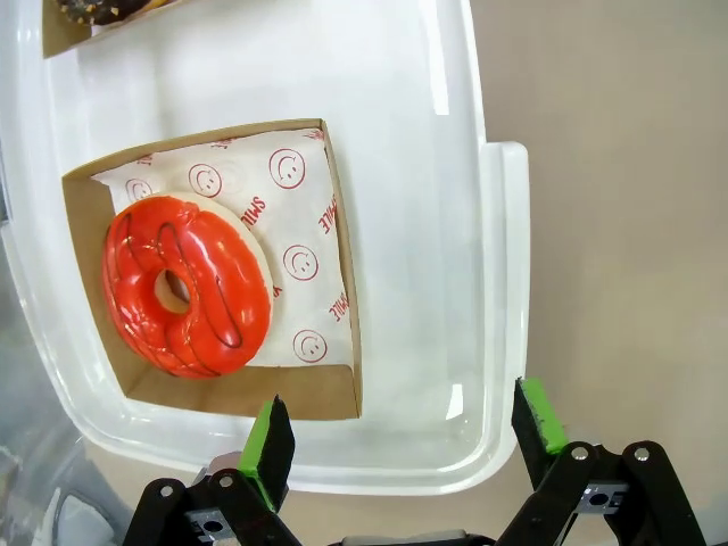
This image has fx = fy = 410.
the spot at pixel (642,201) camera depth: 16 cm
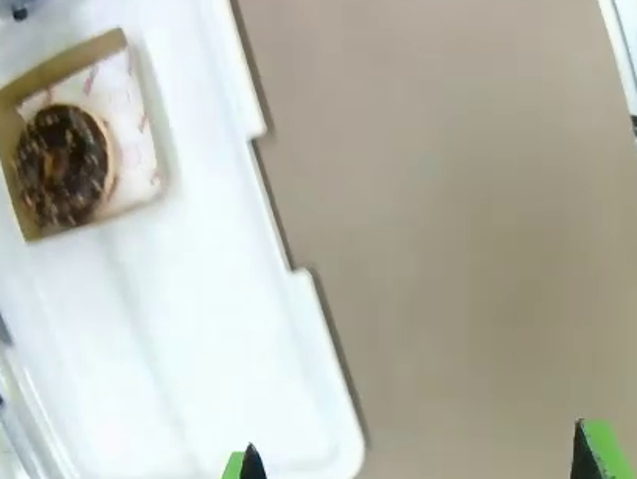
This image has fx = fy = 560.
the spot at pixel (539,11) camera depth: 34 cm
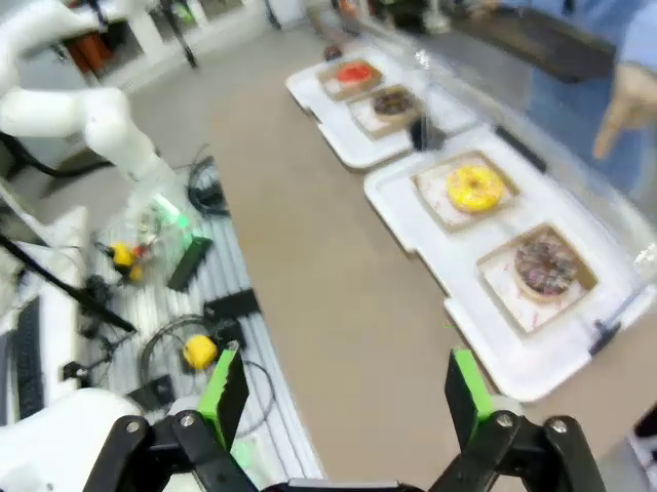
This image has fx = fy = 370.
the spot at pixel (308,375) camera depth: 50 cm
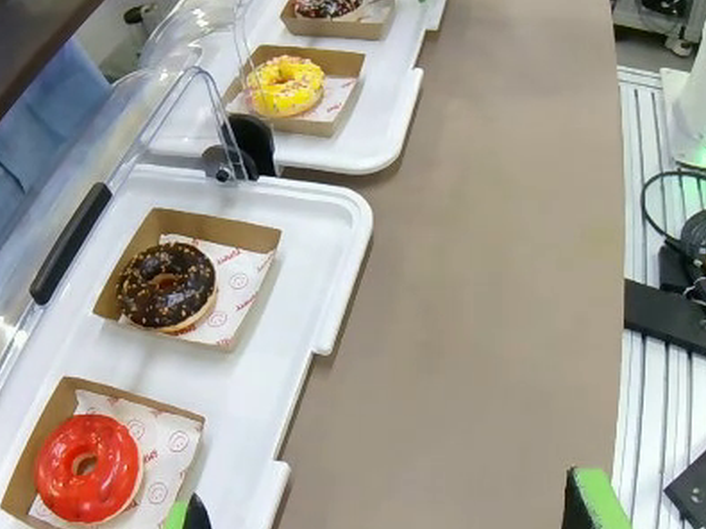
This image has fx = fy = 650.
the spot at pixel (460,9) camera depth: 86 cm
